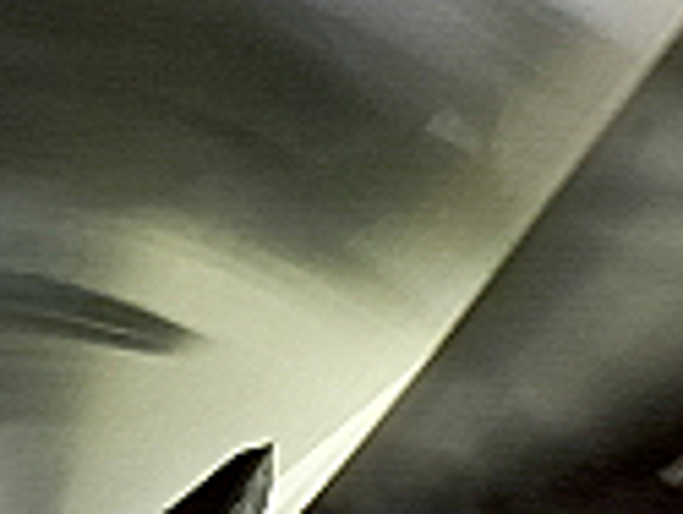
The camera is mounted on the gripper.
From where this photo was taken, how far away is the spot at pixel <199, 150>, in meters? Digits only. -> 0.089
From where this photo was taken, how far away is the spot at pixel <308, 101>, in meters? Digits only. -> 0.094
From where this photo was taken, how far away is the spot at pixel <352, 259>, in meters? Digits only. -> 0.129
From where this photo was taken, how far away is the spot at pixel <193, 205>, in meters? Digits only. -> 0.095
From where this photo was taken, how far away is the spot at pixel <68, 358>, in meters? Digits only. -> 0.106
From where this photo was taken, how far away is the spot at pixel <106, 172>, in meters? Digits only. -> 0.083
